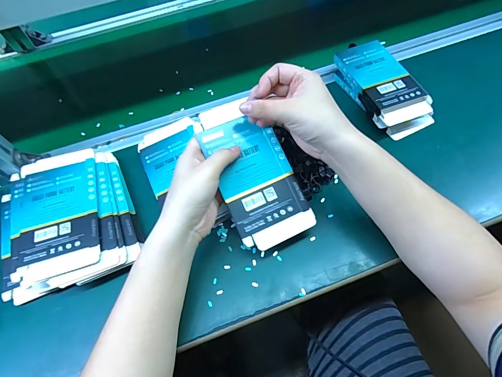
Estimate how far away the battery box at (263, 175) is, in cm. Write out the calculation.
Endpoints: (219, 106), (285, 241)
True size ≈ 17.6 cm
Size in the image = √((285 - 219)² + (241 - 106)²) = 150 px
Focal length ≈ 290 px
Depth = focal length × true size / size in the image = 290 × 17.6 / 150 = 34.0 cm
